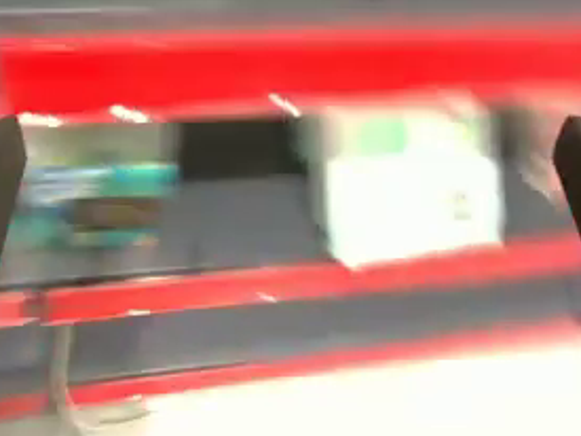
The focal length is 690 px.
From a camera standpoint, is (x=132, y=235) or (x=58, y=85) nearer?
(x=58, y=85)

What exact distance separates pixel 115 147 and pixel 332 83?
0.679 ft

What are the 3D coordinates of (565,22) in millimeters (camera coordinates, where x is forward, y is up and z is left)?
(347, 96, -134)

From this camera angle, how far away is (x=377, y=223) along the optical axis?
73.7 cm

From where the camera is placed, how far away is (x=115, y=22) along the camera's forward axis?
27.5 centimetres

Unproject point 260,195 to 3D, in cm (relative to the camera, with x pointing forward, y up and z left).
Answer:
(73.3, 2.3, 3.1)

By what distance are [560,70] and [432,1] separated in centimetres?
9.1

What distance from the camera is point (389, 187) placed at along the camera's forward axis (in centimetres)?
73.9

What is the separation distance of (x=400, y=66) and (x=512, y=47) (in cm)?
5.8

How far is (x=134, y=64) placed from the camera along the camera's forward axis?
0.937ft

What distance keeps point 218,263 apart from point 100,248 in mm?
117

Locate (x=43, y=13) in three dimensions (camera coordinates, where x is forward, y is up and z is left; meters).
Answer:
(0.266, 0.081, 0.098)

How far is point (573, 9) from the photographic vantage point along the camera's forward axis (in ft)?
1.151

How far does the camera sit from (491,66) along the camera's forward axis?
0.356 metres

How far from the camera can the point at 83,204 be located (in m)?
0.544

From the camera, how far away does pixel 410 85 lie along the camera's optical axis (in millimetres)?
349

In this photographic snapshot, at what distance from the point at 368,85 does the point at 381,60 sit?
1.5cm

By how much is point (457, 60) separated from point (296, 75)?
0.271ft

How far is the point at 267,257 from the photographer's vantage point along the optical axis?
0.713 meters

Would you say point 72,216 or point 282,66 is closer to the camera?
point 282,66
